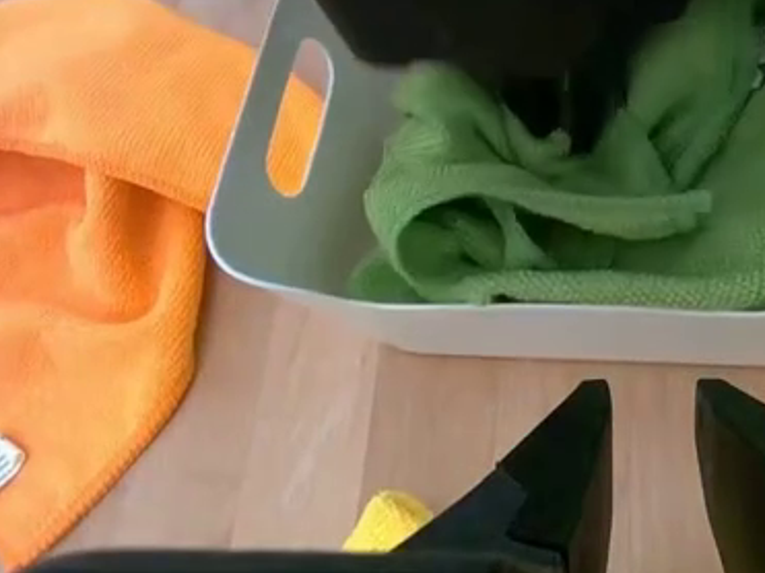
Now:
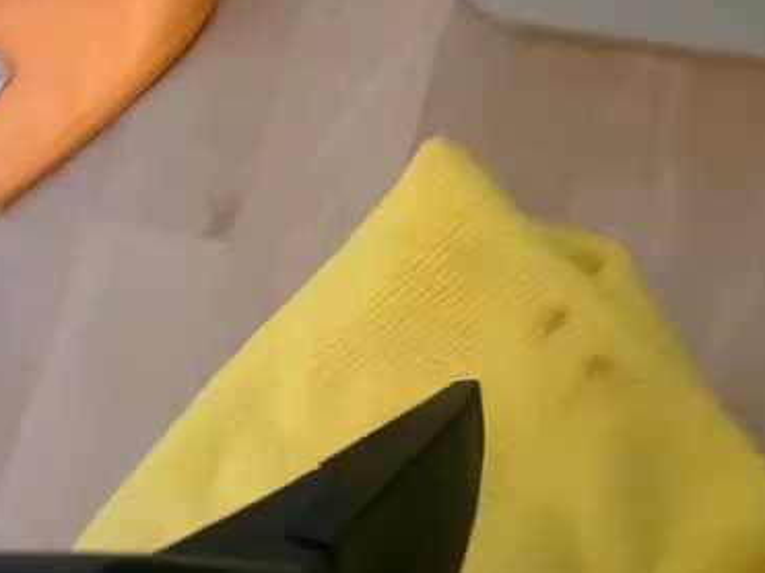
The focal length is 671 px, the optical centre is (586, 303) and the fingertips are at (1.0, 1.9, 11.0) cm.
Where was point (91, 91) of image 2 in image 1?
[98, 460]
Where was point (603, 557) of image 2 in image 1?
out of view
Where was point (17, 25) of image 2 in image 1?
[28, 415]
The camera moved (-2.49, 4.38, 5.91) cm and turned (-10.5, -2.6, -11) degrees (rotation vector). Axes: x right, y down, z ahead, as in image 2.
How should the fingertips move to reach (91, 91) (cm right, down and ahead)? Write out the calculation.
Same point in image 1: (98, 460)
Lens distortion: small
With the camera's turn undone = (98, 460) rotated by (10.5, 2.6, 11) degrees = (140, 244)
Parallax in y = 244 − 91 = 153 px
Pixels from centre = 244 − 303 = -59 px
Depth = (focal length × move down − pixels from centre × move ahead) / parallax = (671 × 4.38 − (-59) × 5.91) / 153 = (2938.98 − (-348.69)) / 153 = 3287.67 / 153 = 21.5 cm
Right of the camera ≈ -16.1 cm
Down from the camera ≈ -6.9 cm
From the fingertips = (right, down, depth) − fingertips = (-16.1, -6.9, 21.5) − (1.0, 1.9, 11.0) = (-17.1, -8.8, 10.5) cm
Between the fingers? no
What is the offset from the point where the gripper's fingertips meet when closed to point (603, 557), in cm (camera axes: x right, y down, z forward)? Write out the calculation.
Same point in image 1: out of view, so can't triangulate
Estimated depth ≈ 13.2 cm
Right of the camera = (x − centre x) × depth / focal length = (603 − 586) × 13.2 / 671 = 0.3 cm
Down from the camera = (y − centre y) × depth / focal length = (557 − 303) × 13.2 / 671 = 5.0 cm
From the fingertips = (right, down, depth) − fingertips = (0.3, 5.0, 13.2) − (1.0, 1.9, 11.0) = (-0.7, 3.1, 2.2) cm
Between the fingers? no
